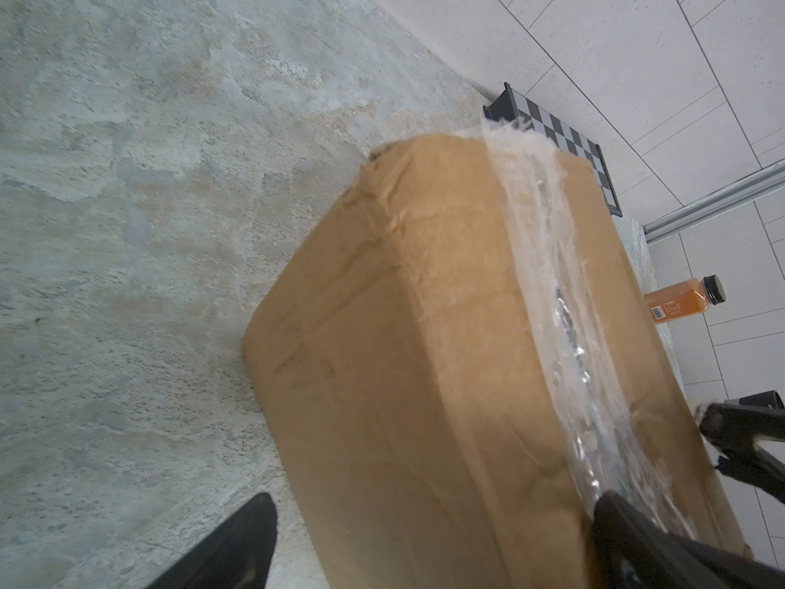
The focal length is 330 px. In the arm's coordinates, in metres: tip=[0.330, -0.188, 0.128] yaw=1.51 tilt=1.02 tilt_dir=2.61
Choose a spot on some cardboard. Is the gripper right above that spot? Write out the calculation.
Cardboard: at (391, 357)
Spot straight below the gripper: (430, 511)
Error right in the image ≈ -0.025 m
Error up in the image ≈ 0.033 m
Image right, in the arm's axes = (cos(yaw), sin(yaw)) = (cos(1.51), sin(1.51)) = (0.061, 0.998)
Image up, in the arm's axes = (-sin(yaw), cos(yaw)) = (-0.998, 0.061)
Move = error right × image right + error up × image up = -0.025 × (0.061, 0.998) + 0.033 × (-0.998, 0.061) = (-0.034, -0.023) m
Goal = tip + move = (0.330, -0.188) + (-0.034, -0.023) = (0.296, -0.211) m
Distance to move = √((-0.034)² + (-0.023)²) = 0.041 m
Lined up (within 0.02 m)? 0.041 ≥ 0.02, so no
